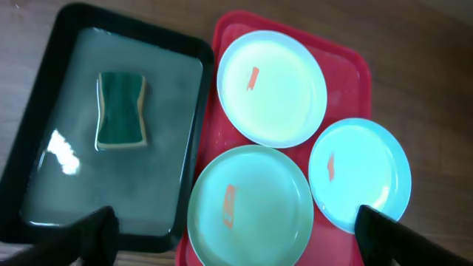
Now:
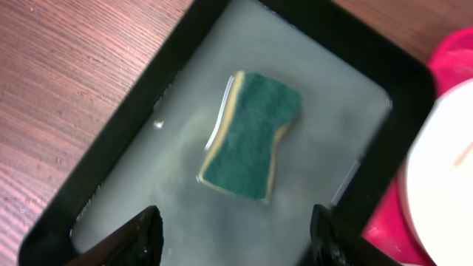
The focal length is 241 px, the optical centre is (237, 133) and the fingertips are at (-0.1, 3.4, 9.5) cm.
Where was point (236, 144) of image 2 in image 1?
[112, 116]
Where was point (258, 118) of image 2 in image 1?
[119, 97]
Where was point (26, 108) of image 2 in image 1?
out of view
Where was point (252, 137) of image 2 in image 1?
[119, 108]
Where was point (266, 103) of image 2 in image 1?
[120, 87]
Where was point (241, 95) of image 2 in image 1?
[104, 88]
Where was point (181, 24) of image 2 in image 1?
[46, 56]
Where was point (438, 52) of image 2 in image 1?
[216, 29]
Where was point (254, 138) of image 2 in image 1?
[121, 108]
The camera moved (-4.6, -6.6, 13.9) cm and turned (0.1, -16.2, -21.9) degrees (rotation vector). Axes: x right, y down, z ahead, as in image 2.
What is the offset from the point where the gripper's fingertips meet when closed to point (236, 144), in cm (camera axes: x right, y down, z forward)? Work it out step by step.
Same point in image 1: (112, 116)
Lens distortion: small
Without the rotation = (112, 116) rotated by (-0.1, 16.2, 21.9) degrees = (201, 89)
Parallax in y = 89 - 144 = -55 px
Pixels from centre = 89 - 133 = -44 px
Depth = (focal length × move down - pixels from centre × move ahead) / parallax = (241 × (-6.6) - (-44) × 13.9) / (-55) = (-1590.6 - (-611.6)) / (-55) = -979 / (-55) = 17.8 cm
Right of the camera = (x - centre x) × depth / focal length = (236 - 237) × 17.8 / 241 = -0.1 cm
Down from the camera = (y - centre y) × depth / focal length = (144 - 133) × 17.8 / 241 = 0.8 cm
Offset = (right, down, depth) - fingertips = (-0.1, 0.8, 17.8) - (-0.1, 3.4, 9.5) = (0.0, -2.6, 8.3) cm
Would the fingertips close on that exact spot? no
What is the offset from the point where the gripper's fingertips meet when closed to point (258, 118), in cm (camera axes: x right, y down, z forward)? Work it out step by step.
Same point in image 1: (119, 97)
Lens distortion: small
Without the rotation = (119, 97) rotated by (-0.1, 16.2, 21.9) degrees = (213, 74)
Parallax in x = 213 - 258 = -45 px
Pixels from centre = 213 - 237 = -24 px
Depth = (focal length × move right - pixels from centre × move ahead) / parallax = (241 × (-4.6) - (-24) × 13.9) / (-45) = (-1108.6 - (-333.6)) / (-45) = -775 / (-45) = 17.2 cm
Right of the camera = (x - centre x) × depth / focal length = (258 - 237) × 17.2 / 241 = 1.5 cm
Down from the camera = (y - centre y) × depth / focal length = (118 - 133) × 17.2 / 241 = -1.1 cm
Offset = (right, down, depth) - fingertips = (1.5, -1.1, 17.2) - (-0.1, 3.4, 9.5) = (1.6, -4.5, 7.7) cm
Would the fingertips close on that exact spot? no
